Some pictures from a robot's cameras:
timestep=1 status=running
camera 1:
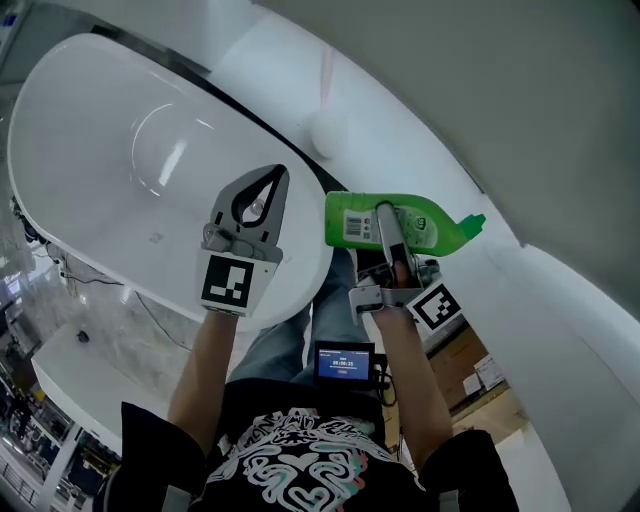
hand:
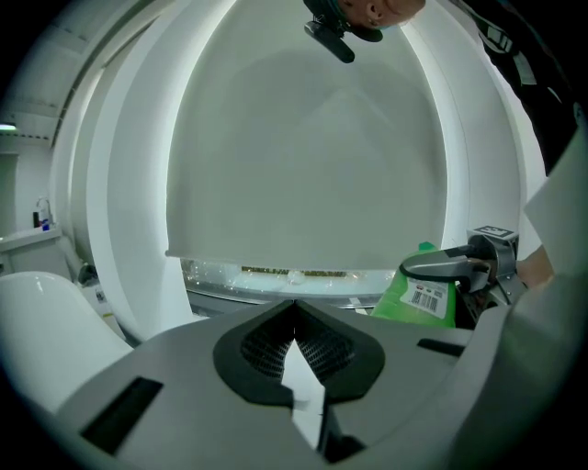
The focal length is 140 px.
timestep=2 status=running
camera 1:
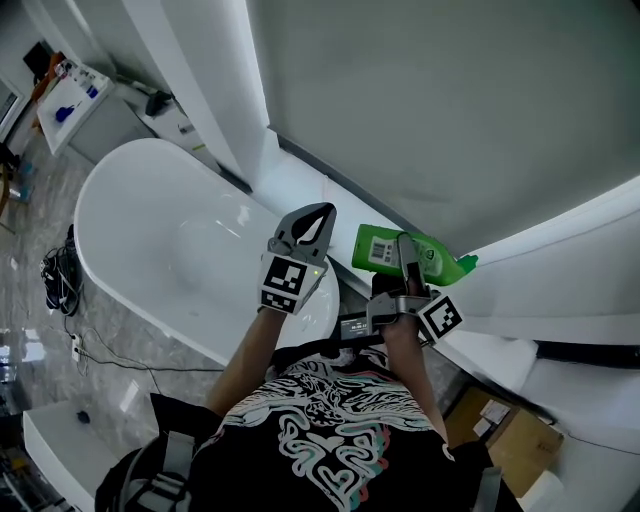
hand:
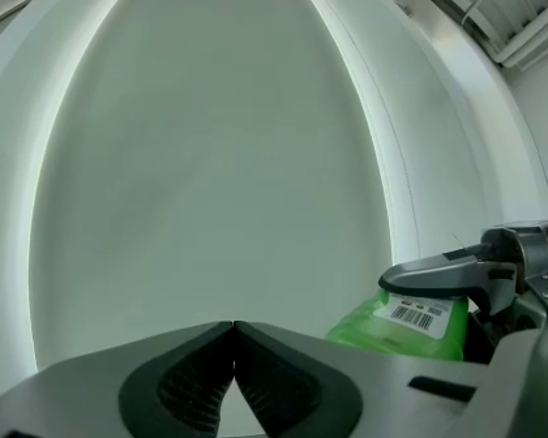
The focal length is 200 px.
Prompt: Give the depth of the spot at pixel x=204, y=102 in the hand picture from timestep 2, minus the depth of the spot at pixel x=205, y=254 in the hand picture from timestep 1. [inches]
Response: 1.9 in

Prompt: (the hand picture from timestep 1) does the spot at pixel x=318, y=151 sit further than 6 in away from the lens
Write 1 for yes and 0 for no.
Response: 1

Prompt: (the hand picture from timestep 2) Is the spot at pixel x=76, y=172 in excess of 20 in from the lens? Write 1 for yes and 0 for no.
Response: 0

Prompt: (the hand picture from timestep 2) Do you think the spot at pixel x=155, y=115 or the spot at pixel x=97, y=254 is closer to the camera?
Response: the spot at pixel x=97, y=254

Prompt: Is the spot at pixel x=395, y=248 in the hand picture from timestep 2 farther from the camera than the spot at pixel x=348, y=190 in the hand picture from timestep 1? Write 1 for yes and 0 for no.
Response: 1

